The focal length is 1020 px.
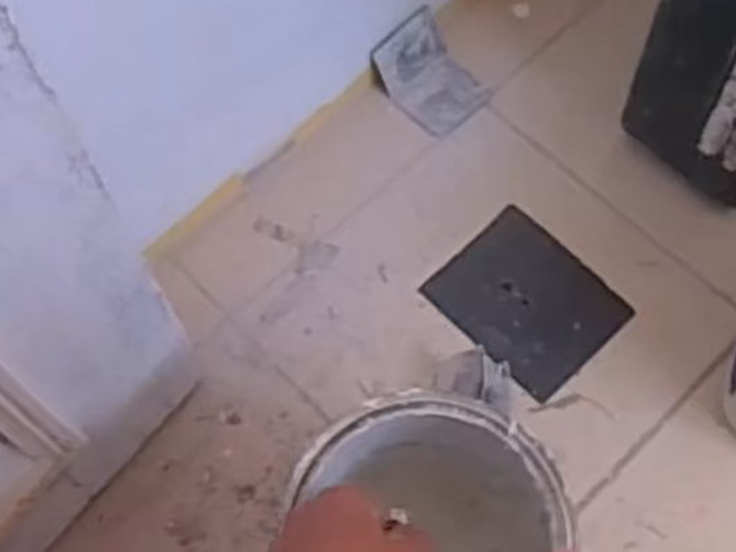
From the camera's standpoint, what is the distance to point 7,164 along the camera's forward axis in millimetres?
489

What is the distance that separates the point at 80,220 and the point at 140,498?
287mm

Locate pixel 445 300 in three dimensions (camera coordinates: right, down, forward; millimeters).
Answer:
(66, 20, 868)

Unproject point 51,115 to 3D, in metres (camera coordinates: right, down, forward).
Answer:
(-0.152, -0.077, 0.494)

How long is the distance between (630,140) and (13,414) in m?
0.568

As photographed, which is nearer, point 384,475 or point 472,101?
point 384,475

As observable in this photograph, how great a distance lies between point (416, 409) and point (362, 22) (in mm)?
387

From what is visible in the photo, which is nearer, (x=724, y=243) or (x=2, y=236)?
(x=2, y=236)

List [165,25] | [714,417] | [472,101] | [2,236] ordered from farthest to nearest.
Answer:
1. [472,101]
2. [714,417]
3. [165,25]
4. [2,236]

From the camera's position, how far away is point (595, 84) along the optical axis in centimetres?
95.3

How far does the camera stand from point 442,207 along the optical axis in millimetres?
905

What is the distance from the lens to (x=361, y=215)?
90.8 centimetres

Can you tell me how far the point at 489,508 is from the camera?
2.343 feet

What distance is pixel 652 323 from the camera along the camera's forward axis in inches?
33.01

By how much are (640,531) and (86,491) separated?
412 mm

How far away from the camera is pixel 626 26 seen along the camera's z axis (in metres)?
0.981

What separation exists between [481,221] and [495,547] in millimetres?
302

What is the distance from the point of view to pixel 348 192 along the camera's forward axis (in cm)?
91.6

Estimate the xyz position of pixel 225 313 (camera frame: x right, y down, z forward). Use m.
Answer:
(-0.118, 0.031, 0.847)

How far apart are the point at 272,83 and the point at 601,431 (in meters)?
0.383

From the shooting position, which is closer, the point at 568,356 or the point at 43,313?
the point at 43,313

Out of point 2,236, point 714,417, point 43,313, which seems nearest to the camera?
point 2,236

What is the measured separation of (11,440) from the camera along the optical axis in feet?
2.068
